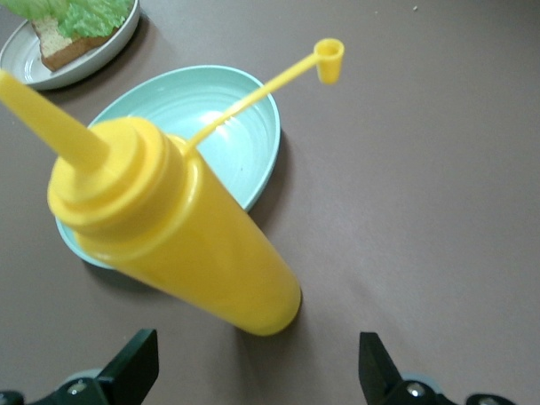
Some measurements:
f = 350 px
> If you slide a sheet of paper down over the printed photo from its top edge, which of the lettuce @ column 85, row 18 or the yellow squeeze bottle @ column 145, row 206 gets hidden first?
The lettuce
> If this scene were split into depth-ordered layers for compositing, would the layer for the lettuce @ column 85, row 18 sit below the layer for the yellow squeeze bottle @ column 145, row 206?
Yes
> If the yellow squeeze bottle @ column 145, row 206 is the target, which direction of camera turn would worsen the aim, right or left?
Right
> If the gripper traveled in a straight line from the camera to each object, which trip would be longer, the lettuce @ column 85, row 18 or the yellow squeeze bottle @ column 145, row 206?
The lettuce
